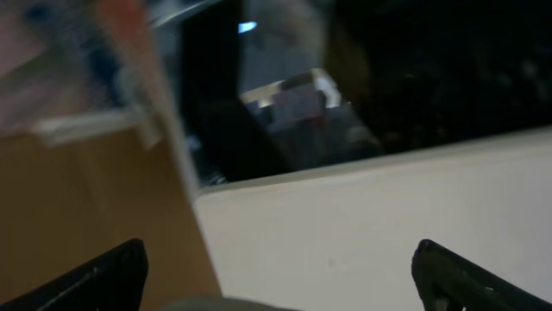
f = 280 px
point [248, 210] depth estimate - 686 mm
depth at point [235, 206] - 700 mm
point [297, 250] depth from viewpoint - 656 mm
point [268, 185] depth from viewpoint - 658 mm
